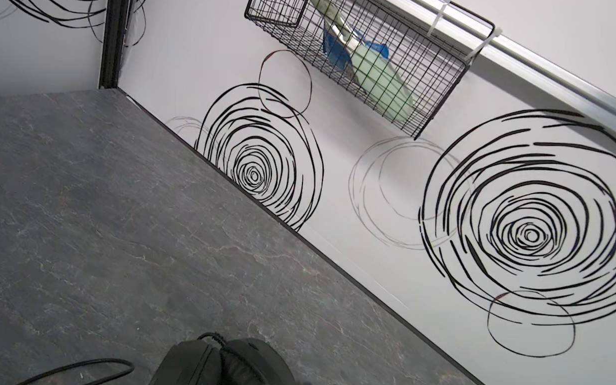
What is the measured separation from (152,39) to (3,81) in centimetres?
30.0

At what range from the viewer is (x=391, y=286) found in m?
0.657

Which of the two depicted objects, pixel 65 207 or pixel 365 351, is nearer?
pixel 65 207

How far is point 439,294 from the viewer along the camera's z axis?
62.3 centimetres

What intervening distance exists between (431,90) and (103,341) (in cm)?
52.9

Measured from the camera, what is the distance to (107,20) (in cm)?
73.6

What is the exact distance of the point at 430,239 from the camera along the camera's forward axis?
1.998 ft

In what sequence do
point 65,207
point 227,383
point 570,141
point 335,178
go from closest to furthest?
point 227,383 < point 65,207 < point 570,141 < point 335,178

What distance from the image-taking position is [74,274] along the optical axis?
0.394m

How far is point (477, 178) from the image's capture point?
1.819 feet

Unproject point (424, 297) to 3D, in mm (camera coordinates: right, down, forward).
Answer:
(215, 185, 636)

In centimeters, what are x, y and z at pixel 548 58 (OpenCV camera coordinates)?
(31.3, -16.3, 47.2)

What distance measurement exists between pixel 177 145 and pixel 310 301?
1.376ft

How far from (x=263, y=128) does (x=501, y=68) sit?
1.368 ft

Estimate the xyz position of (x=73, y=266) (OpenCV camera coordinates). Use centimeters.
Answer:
(-29.7, 8.7, 40.0)

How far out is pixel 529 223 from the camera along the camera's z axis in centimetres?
54.0

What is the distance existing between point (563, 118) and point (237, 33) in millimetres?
556

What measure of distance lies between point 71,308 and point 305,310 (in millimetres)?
318

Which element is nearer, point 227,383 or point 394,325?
point 227,383

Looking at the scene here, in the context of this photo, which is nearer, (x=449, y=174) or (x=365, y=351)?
(x=365, y=351)

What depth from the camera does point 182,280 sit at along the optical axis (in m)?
0.462

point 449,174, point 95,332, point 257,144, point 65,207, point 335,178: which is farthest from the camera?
point 257,144

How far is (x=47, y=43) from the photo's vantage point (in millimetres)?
655
